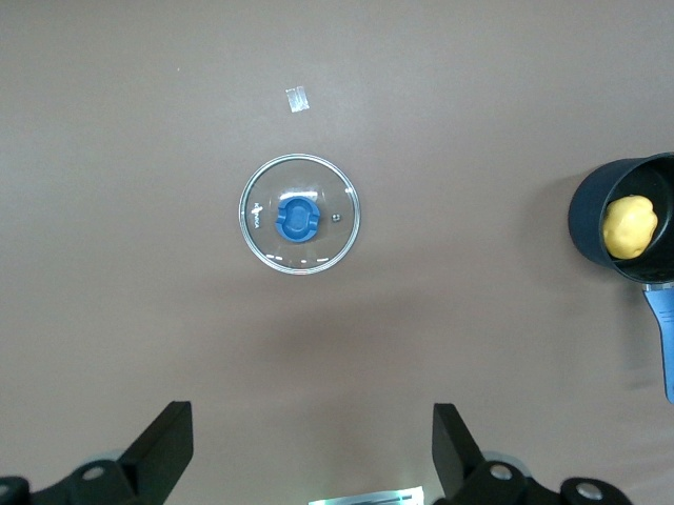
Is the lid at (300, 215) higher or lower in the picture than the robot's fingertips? higher
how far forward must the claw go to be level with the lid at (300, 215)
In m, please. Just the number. 0.374
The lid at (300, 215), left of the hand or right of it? left
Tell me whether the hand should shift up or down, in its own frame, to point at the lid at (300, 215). up
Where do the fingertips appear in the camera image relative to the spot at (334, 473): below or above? above
